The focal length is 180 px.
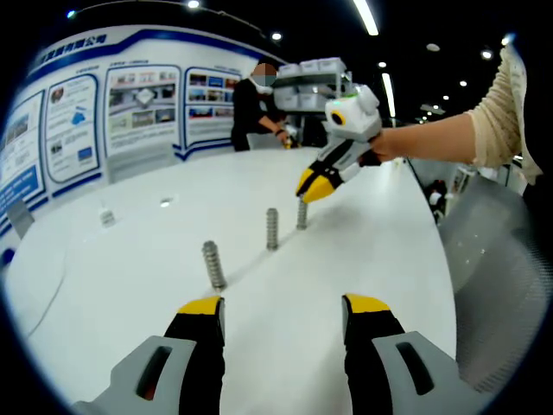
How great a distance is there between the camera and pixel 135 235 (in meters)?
0.258

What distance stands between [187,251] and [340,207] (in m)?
0.306

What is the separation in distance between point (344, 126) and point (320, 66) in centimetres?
251.9

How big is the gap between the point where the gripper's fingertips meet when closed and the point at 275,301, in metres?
0.063

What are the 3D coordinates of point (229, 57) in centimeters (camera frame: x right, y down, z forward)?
(-71.3, -219.7, 185.6)

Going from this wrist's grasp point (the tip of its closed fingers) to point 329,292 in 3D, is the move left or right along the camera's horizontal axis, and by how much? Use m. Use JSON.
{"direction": "right", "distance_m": 0.050}

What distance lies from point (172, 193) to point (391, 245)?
1.765 feet

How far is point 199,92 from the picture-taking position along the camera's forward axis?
5.849 ft

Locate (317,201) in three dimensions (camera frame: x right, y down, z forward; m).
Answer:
(0.086, -0.022, 0.407)

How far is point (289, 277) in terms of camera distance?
0.200 metres

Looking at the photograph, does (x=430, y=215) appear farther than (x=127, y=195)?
No

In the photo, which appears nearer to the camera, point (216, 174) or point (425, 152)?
point (425, 152)

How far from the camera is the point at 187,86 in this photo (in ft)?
5.289

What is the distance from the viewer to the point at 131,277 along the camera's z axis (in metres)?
0.172

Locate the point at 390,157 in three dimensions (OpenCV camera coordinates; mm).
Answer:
(198, -97, 276)

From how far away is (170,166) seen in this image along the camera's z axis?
88.3 centimetres

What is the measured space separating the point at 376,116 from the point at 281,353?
1.020ft

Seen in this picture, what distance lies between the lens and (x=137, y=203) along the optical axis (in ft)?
1.292

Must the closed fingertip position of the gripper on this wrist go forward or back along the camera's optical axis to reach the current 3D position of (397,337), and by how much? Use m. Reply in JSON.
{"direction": "back", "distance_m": 0.064}

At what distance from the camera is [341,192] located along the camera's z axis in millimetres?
473

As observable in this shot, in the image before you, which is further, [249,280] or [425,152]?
[425,152]

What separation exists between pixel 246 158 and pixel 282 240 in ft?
2.647

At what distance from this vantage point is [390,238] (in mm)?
268

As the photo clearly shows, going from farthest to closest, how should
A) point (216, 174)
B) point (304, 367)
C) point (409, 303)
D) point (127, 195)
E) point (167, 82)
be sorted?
point (167, 82) > point (216, 174) > point (127, 195) > point (409, 303) > point (304, 367)

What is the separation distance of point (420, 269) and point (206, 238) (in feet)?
1.057

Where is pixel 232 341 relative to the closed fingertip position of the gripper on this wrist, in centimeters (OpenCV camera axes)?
(-4.3, 5.3, 0.9)

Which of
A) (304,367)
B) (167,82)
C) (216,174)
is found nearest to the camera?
(304,367)
